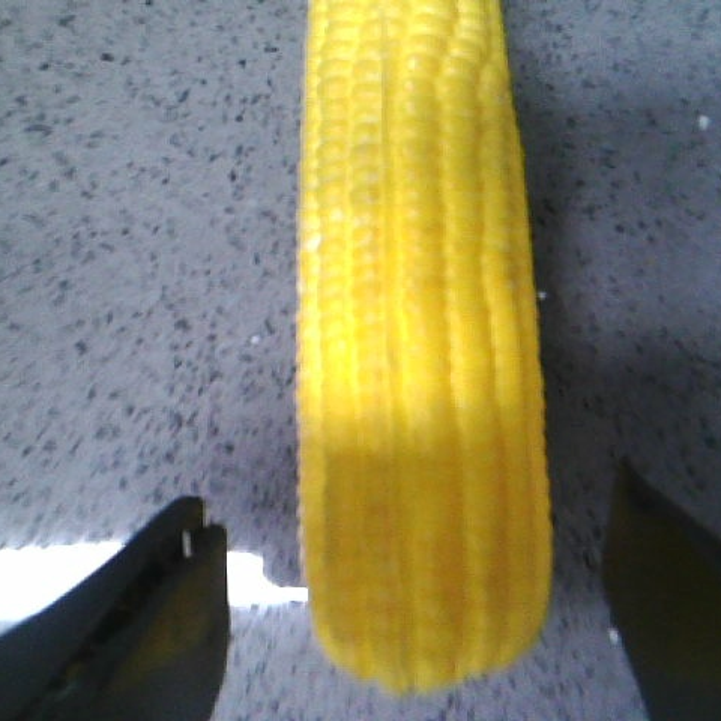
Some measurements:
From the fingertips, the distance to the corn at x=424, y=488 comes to twenty millimetres.
